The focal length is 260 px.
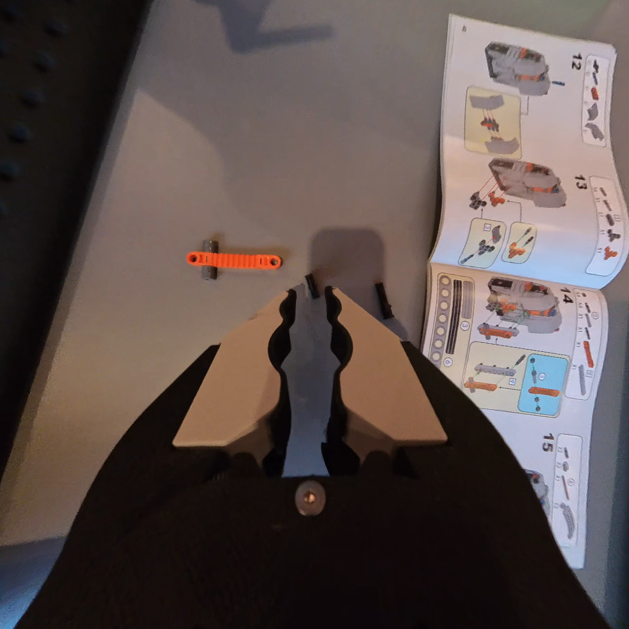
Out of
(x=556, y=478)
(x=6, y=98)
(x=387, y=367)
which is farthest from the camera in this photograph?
(x=556, y=478)

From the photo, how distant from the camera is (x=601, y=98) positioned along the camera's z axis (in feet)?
0.632

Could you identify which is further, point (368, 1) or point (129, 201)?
point (368, 1)

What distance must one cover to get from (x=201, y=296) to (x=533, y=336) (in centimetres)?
21.4

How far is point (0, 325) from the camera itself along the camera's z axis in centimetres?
13.8

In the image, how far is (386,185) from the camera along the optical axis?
0.179 metres

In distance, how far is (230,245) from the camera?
6.62 inches

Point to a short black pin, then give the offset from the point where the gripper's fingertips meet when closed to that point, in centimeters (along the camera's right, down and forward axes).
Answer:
(312, 286), offset (0.0, -0.4, 1.3)

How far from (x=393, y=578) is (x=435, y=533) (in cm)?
1.0

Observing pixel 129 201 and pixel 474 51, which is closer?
pixel 129 201

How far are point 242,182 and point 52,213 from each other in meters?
0.106

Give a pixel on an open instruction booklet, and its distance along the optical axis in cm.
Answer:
(531,238), 16.7 cm

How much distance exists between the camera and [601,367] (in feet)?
0.575

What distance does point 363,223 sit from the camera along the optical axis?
17.6 centimetres

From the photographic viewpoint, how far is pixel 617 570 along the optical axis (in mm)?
174

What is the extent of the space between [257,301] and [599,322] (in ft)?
0.741

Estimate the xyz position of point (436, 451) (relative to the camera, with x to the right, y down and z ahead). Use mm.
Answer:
(29, 32, 62)

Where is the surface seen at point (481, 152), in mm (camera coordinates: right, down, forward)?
(112, -109, 178)

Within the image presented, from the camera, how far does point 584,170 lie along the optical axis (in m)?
0.181

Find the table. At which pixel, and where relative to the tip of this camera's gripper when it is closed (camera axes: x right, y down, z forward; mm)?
[238,153], offset (-48, -92, 19)
